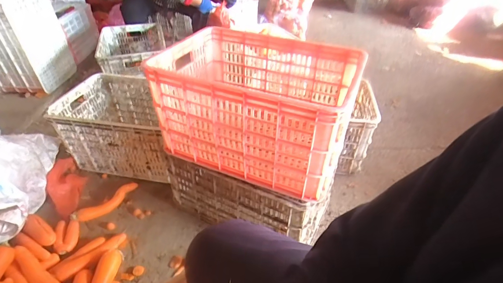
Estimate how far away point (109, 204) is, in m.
1.04
